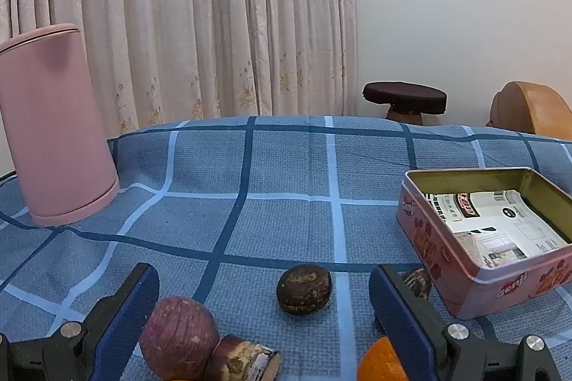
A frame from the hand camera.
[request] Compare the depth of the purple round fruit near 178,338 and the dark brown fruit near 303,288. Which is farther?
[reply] the dark brown fruit
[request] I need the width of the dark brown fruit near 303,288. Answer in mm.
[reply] 37 mm
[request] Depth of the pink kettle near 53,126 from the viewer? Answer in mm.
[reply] 272 mm
